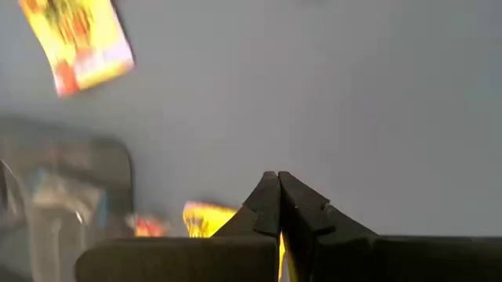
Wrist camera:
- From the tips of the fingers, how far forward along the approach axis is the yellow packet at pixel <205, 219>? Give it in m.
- ~0.059 meters
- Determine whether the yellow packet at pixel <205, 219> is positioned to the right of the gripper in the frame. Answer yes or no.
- No
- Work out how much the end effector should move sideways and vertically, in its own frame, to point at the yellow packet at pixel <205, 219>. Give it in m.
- 0.045 meters to the left; 0.060 meters down
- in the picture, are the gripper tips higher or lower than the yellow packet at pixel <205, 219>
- Higher
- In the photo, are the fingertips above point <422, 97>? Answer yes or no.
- No
